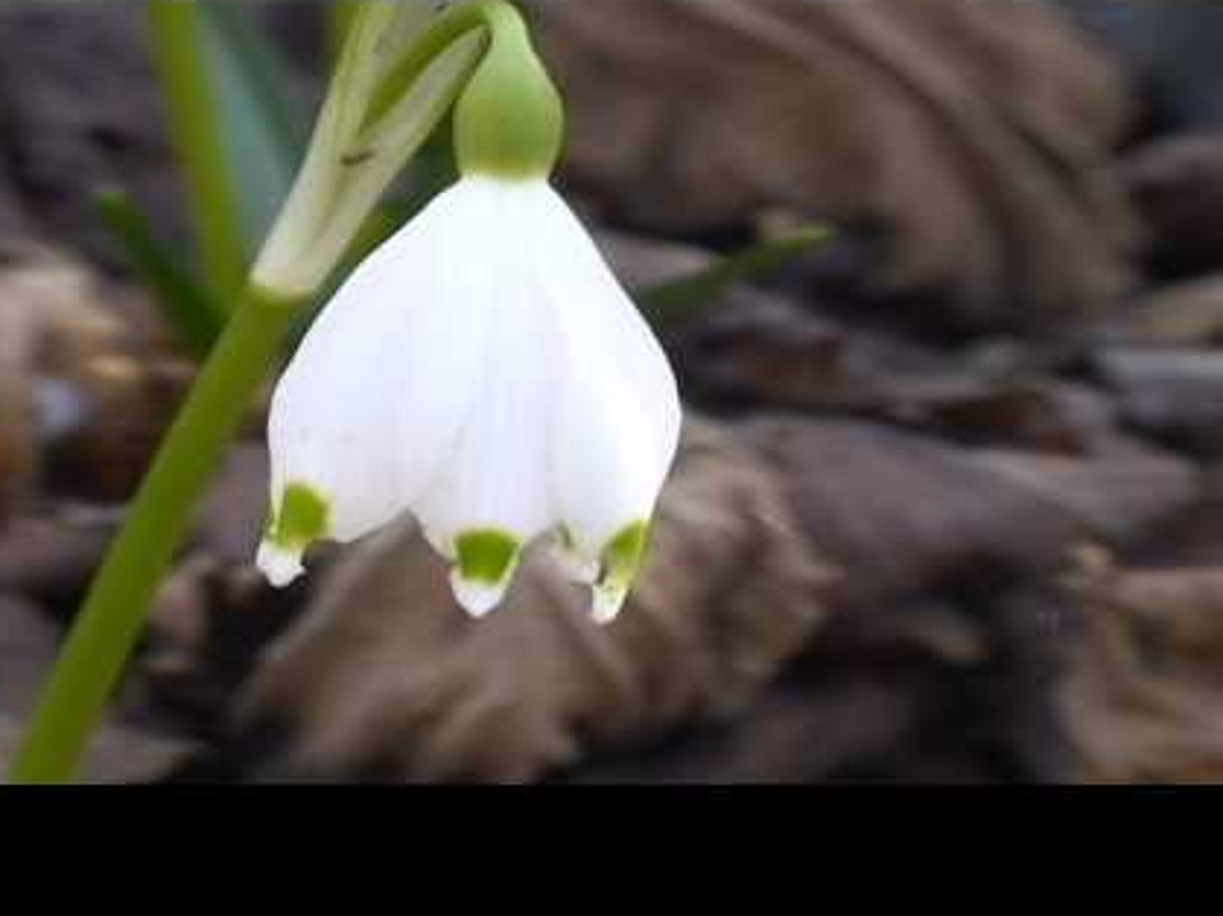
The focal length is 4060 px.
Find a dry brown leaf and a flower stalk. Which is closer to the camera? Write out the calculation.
Dry brown leaf: at (862, 129), depth ≈ 35.6 cm
Flower stalk: at (243, 363), depth ≈ 20.8 cm
Depths: 20.8 < 35.6
Answer: flower stalk
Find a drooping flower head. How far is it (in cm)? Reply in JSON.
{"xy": [480, 374], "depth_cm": 18.4}
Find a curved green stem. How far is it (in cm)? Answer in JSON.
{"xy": [153, 535], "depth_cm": 21.2}
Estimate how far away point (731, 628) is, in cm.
27.0
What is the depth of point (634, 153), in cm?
35.6
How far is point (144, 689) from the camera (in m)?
0.266
